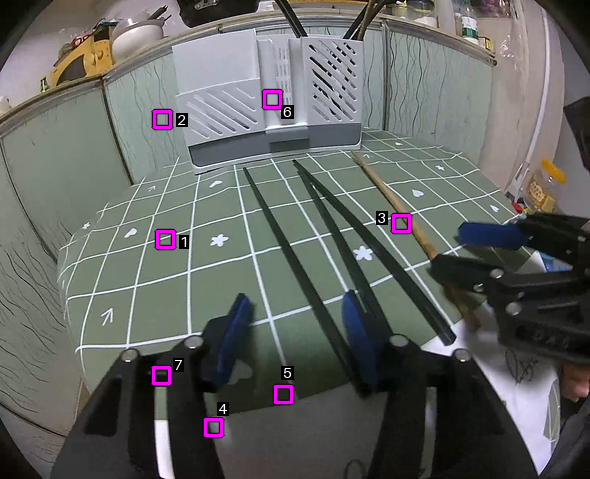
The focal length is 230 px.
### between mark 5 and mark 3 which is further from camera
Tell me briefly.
Mark 3 is farther.

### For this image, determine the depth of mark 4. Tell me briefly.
Roughly 7.6 centimeters.

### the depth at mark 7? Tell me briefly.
6.3 centimeters.

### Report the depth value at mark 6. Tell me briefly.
Looks like 23.5 centimeters.

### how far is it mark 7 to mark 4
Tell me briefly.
I'd say 4.1 centimeters.

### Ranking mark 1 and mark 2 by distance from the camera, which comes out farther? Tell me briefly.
mark 2

